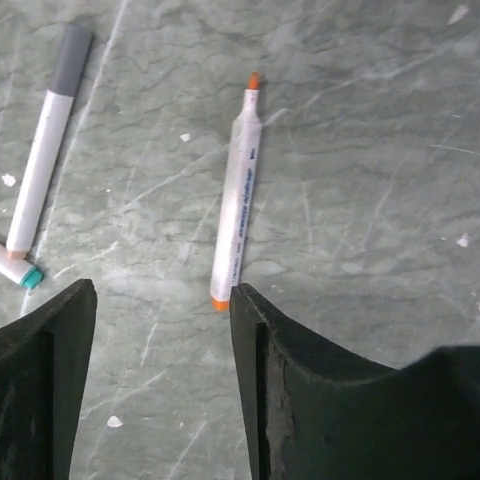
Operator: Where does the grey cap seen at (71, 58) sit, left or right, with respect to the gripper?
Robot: left
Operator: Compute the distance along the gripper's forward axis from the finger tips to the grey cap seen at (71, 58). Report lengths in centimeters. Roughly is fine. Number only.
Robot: 10
